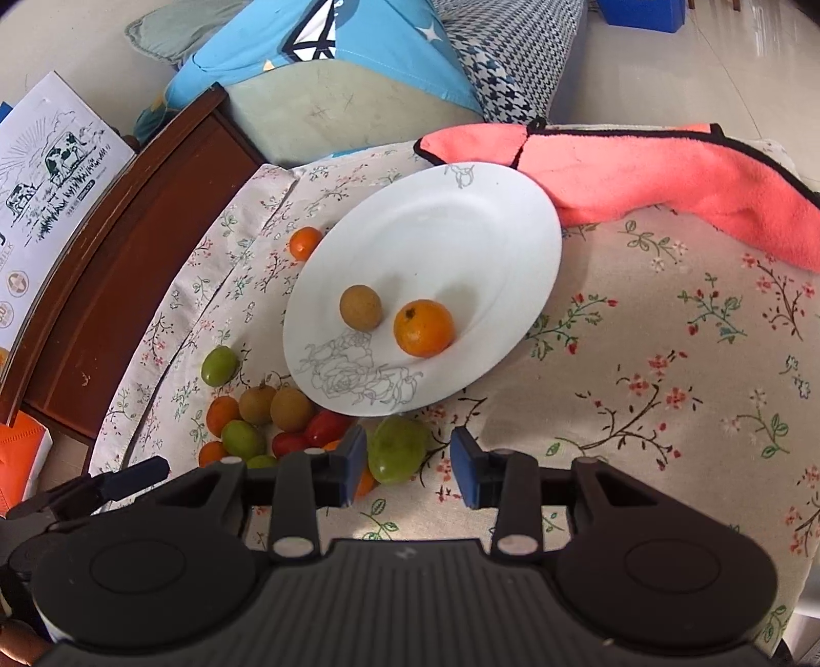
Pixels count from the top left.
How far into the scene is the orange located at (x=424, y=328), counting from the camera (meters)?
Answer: Approximately 0.191 m.
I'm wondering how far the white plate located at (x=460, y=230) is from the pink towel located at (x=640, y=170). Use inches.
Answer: That's roughly 5.0 in.
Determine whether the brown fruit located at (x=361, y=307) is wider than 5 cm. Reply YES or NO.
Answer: NO
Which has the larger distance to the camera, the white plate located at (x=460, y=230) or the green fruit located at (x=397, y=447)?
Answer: the white plate
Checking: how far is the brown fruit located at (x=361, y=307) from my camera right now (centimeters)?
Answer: The depth is 23.1 cm.
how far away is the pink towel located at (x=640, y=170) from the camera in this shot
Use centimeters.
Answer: The pink towel located at (x=640, y=170) sits about 17.1 cm away.
